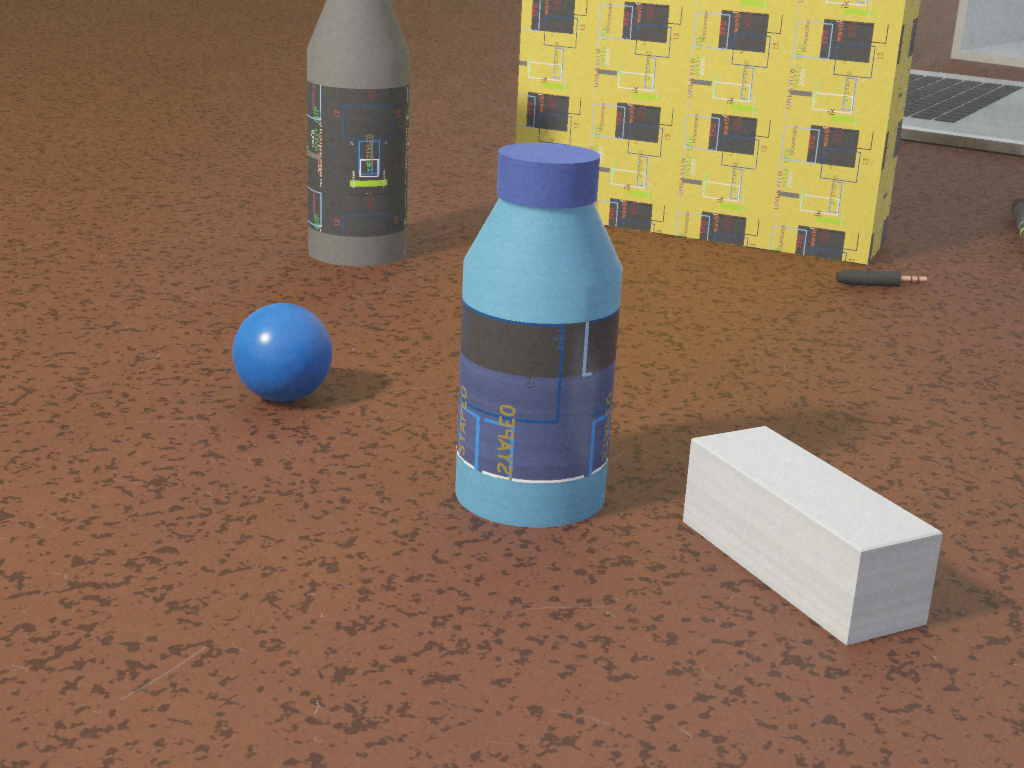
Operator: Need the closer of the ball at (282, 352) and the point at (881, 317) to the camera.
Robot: the ball at (282, 352)
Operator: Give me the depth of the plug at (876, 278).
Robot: approx. 680 mm
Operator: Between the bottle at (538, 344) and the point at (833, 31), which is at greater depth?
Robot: the point at (833, 31)
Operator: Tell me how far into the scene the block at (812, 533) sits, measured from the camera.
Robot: approx. 368 mm
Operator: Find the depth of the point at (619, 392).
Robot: approx. 529 mm
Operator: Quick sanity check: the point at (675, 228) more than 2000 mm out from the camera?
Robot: no
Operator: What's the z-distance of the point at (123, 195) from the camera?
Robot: approx. 788 mm
